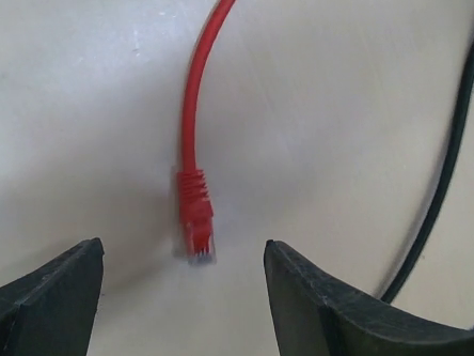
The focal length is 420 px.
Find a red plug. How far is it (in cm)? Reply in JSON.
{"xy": [192, 191], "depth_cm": 18.3}
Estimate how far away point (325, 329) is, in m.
0.08
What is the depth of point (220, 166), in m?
0.19
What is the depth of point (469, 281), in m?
0.27
